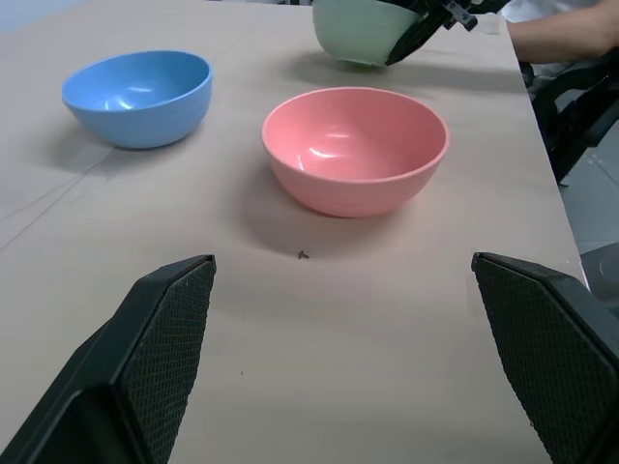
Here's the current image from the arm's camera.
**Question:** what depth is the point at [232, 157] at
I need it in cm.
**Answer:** 32.7 cm.

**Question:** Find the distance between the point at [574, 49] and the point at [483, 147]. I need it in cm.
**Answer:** About 65.6 cm apart.

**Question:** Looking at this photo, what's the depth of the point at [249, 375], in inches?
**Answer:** It's roughly 7.5 in from the lens.

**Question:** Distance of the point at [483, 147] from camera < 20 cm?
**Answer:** nope

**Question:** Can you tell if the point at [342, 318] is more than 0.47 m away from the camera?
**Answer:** nope

